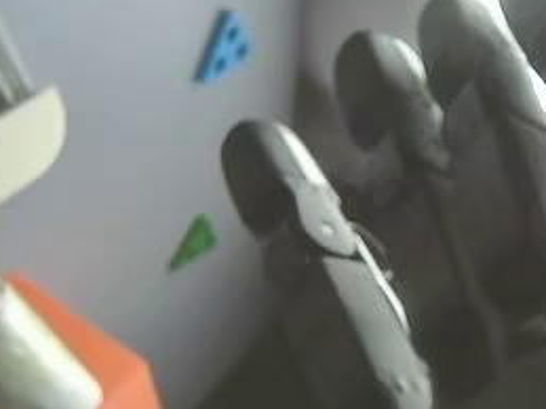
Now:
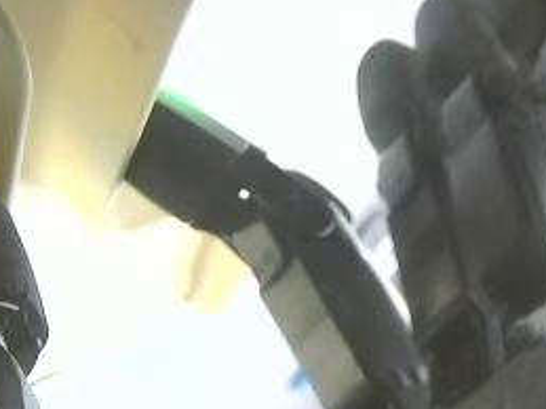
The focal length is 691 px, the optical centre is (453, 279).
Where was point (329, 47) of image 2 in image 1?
out of view
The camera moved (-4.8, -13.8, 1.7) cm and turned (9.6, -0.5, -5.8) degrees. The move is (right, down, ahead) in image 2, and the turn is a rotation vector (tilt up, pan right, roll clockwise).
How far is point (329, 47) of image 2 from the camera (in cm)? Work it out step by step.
Same point in image 1: out of view, so can't triangulate
Estimated depth ≈ 25.3 cm
